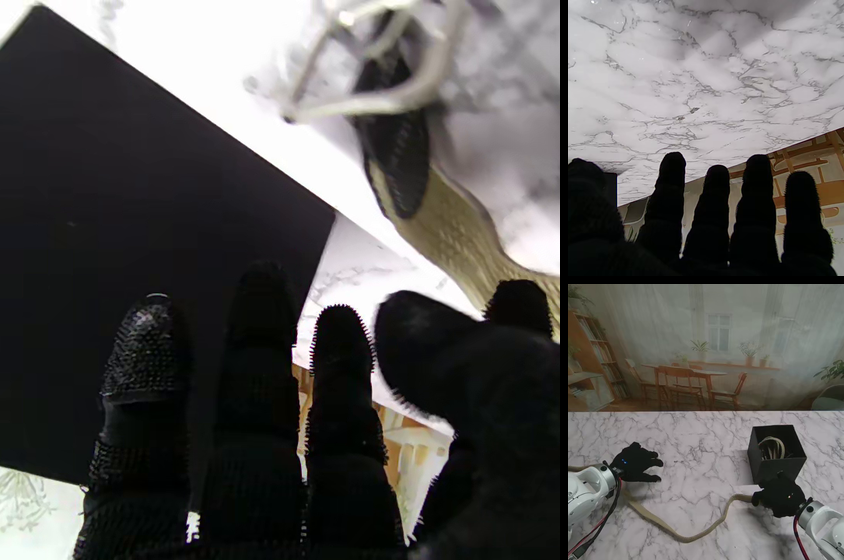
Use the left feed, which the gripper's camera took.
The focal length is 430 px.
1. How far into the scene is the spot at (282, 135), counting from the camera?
17.8 cm
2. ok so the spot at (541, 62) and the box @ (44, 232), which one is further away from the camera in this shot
the box @ (44, 232)
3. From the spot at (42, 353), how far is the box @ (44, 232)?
4.0 cm
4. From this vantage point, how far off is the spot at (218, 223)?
18.2 cm
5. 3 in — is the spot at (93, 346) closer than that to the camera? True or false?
false
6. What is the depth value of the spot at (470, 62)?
11.7 cm
